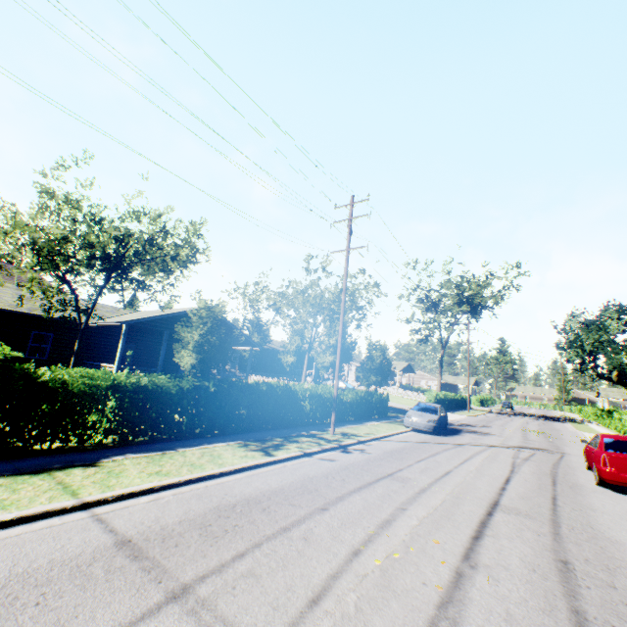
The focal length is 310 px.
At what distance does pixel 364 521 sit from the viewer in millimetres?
5895

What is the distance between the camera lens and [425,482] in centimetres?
874

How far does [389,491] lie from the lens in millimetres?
7719

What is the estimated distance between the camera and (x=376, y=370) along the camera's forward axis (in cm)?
2819

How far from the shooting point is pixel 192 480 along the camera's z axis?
699 centimetres

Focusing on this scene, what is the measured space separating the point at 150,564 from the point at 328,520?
3015mm

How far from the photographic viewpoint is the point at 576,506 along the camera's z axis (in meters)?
8.02

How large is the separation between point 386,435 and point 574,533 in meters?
9.61

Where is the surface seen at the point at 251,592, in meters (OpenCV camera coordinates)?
(-0.74, 3.30, 3.71)

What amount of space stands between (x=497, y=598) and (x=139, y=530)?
16.8 feet

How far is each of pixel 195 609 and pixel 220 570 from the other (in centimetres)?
71

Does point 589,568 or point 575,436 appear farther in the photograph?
point 575,436

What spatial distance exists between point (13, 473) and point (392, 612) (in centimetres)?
735

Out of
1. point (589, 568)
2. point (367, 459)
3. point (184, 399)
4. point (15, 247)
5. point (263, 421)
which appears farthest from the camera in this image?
point (15, 247)

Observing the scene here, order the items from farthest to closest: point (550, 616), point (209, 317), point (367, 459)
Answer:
1. point (209, 317)
2. point (367, 459)
3. point (550, 616)

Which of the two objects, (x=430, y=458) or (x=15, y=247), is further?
(x=15, y=247)

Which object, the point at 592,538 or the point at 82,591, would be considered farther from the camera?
the point at 592,538

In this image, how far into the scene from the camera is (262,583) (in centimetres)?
389

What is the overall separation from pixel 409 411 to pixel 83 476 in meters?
16.7

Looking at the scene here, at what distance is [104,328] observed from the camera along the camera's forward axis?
21.8 meters

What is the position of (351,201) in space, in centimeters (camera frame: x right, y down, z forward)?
(197, -586, 1639)

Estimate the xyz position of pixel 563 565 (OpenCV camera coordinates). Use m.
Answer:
(4.00, 4.04, 5.02)

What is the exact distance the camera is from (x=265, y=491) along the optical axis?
6.93 meters
